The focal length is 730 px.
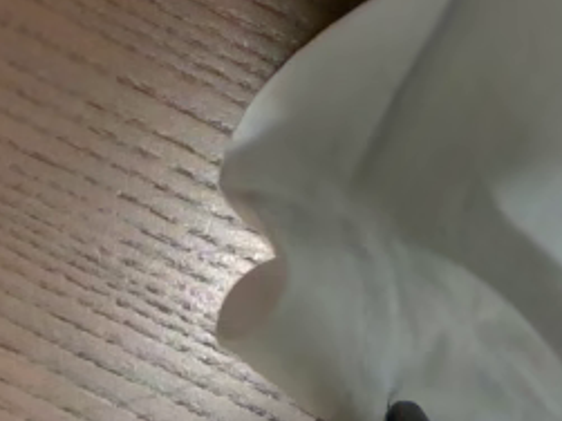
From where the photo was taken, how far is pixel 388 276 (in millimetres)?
121

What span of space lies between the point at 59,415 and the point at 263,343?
4.4 centimetres

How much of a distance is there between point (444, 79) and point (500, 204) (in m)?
0.022

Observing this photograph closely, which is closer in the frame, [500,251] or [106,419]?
[500,251]

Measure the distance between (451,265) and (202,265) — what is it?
4.3cm

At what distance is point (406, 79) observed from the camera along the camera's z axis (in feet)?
0.367

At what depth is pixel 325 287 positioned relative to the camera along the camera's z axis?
0.404 ft

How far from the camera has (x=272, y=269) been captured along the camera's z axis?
12.6 cm

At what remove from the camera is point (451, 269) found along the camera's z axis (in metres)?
0.119

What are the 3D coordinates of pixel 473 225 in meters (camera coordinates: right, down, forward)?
(0.032, 0.002, 0.116)

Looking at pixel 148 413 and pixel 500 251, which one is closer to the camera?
pixel 500 251

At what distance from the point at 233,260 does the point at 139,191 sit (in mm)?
20

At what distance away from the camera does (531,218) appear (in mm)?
114

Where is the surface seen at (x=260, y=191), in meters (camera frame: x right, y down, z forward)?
(-0.003, -0.003, 0.122)

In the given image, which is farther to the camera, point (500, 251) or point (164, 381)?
point (164, 381)

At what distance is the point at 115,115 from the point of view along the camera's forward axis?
0.410ft

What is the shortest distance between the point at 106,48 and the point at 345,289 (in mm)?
56

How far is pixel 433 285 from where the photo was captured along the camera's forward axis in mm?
120

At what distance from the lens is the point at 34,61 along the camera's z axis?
124 mm

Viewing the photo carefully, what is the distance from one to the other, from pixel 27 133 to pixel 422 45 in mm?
68

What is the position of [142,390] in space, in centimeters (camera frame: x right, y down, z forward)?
(-2.5, 3.3, 14.1)
